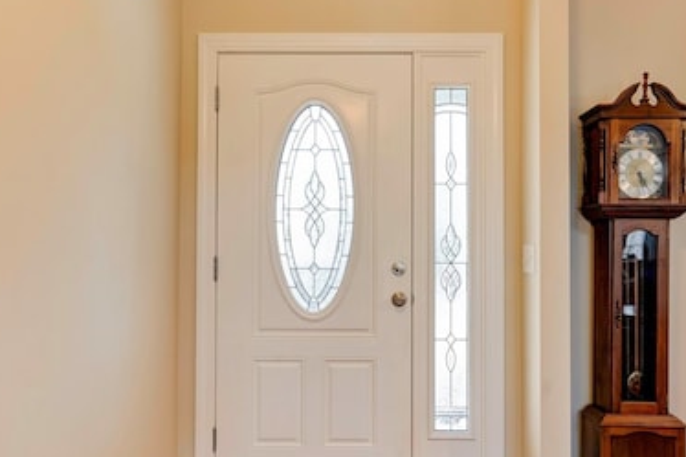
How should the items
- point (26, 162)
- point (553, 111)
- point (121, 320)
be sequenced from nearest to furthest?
point (26, 162) < point (121, 320) < point (553, 111)

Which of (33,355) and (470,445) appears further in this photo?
(470,445)

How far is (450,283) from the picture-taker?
2691 millimetres

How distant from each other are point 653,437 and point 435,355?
99 cm

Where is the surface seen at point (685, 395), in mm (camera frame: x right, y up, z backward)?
(1645, -804, -2635)

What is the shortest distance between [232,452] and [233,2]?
7.14ft

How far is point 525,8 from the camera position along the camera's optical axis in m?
2.67

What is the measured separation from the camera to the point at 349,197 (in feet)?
8.93

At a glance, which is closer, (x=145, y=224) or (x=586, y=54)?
(x=145, y=224)

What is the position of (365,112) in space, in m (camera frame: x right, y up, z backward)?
(0.11, 0.56, -2.74)

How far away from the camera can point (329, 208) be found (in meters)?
2.73

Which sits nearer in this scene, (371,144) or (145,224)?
(145,224)

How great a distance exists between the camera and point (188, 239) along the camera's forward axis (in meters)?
2.74

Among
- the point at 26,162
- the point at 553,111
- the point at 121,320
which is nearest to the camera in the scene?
the point at 26,162

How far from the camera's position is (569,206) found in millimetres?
2503

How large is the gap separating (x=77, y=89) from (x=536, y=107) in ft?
5.97

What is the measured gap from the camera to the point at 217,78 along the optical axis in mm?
2772

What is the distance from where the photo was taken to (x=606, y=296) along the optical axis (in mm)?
2478

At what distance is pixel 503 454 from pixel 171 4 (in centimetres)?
260

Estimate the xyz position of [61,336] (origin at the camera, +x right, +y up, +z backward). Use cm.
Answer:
(-80, -31, -160)

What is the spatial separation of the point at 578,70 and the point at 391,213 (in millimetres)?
1144

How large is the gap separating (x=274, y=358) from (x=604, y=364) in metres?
1.52

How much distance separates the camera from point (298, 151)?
2750 millimetres
